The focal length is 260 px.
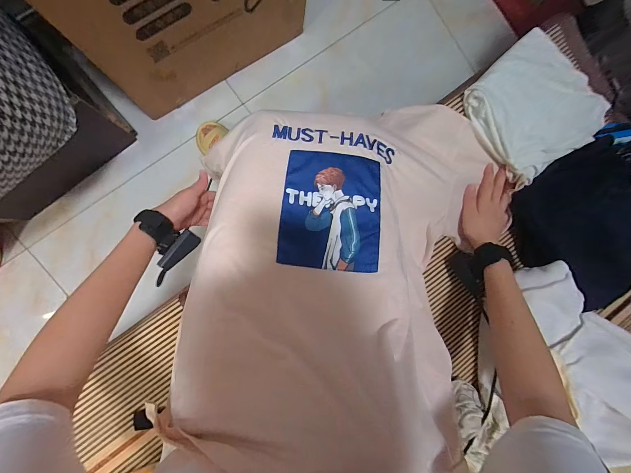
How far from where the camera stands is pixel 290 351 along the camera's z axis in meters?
0.29

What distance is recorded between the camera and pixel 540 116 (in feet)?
1.57

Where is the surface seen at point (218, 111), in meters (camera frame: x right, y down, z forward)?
(-0.332, -0.428, 0.907)

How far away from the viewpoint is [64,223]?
836 millimetres

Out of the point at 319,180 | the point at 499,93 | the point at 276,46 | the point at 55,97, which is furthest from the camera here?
the point at 276,46

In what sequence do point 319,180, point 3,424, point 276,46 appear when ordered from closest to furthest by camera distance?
point 3,424
point 319,180
point 276,46

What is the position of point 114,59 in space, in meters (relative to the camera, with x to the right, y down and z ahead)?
(-0.447, -0.395, 0.590)

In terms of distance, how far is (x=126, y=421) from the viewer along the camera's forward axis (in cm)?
41.9

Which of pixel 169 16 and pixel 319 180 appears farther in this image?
pixel 169 16

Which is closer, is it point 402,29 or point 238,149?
point 238,149

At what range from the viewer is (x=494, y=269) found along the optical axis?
41.6 cm

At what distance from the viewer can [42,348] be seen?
264 mm

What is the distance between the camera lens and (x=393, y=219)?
0.39 m

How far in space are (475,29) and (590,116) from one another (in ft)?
2.72

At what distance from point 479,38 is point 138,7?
46.39 inches

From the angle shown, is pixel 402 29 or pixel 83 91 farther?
pixel 402 29

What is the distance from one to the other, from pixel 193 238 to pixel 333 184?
245 mm

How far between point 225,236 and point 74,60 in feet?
2.93

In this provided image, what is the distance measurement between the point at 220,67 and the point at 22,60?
1.526 ft

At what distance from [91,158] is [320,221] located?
85.5 centimetres

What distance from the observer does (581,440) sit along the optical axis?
25.4 centimetres

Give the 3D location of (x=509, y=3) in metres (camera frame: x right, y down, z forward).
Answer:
(0.775, -0.930, 1.058)

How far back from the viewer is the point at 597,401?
1.546ft
